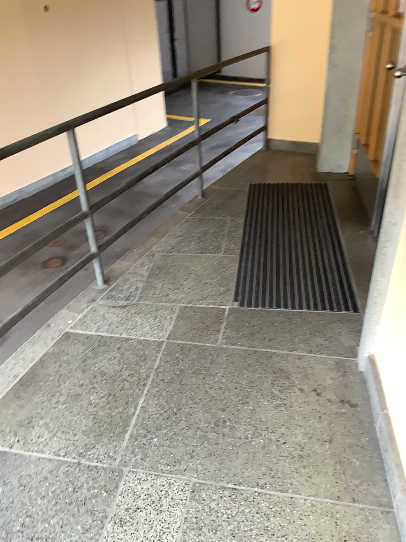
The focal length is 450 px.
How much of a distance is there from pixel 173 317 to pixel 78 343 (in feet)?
1.62

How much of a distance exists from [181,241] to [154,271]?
391 mm

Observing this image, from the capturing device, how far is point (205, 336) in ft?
7.23

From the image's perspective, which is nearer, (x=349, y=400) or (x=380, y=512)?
(x=380, y=512)

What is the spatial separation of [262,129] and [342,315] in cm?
279

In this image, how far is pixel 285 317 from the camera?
2291 mm

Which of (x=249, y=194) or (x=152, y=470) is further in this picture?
(x=249, y=194)

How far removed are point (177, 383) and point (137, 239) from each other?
1.33 m

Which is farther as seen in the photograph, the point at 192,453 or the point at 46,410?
the point at 46,410

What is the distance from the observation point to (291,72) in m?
4.16

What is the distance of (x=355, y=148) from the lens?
3.66 metres

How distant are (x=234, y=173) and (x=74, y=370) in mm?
2513

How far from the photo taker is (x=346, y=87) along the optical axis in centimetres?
356

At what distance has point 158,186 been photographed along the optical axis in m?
3.06

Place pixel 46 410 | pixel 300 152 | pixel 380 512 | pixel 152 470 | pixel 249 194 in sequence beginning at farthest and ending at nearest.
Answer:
pixel 300 152
pixel 249 194
pixel 46 410
pixel 152 470
pixel 380 512

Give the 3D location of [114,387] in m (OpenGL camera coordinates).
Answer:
(-0.38, -0.53, -1.95)

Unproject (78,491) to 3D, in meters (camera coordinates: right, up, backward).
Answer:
(-0.43, -0.78, -1.54)

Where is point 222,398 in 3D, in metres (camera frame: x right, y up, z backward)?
(0.08, -0.55, -1.87)

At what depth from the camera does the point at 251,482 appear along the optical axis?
1534 millimetres

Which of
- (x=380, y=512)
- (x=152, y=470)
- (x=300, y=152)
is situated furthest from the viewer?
(x=300, y=152)

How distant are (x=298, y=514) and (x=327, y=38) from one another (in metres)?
3.40

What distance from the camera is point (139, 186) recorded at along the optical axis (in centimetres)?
288

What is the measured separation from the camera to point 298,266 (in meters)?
2.70
